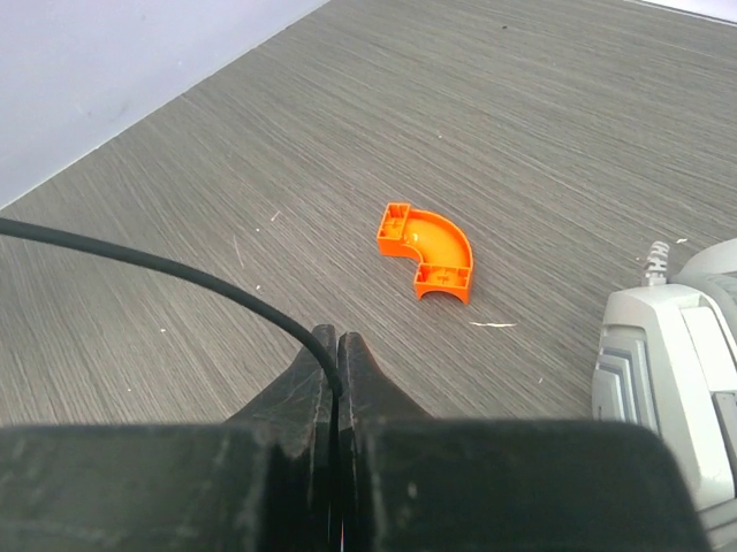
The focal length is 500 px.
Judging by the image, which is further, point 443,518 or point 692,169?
point 692,169

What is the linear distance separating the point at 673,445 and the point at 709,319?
43mm

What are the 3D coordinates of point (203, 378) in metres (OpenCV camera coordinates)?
(-0.105, 0.066, 0.312)

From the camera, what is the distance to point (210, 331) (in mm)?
333

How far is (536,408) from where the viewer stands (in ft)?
0.855

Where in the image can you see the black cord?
[152,262]

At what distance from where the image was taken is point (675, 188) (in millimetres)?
325

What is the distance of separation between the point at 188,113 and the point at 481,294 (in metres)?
0.368

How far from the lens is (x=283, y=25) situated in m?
0.574

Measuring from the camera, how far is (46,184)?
0.484 meters

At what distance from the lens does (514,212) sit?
34.0 centimetres

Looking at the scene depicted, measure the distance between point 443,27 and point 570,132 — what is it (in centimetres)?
20.0

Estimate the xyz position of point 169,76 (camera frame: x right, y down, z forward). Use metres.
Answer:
(-0.243, -0.244, 0.598)

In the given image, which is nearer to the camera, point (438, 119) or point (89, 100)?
point (438, 119)

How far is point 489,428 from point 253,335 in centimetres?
30.3

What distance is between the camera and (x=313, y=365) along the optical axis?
11.2 cm

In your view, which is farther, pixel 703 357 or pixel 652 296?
pixel 652 296

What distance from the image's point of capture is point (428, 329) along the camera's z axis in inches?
11.83
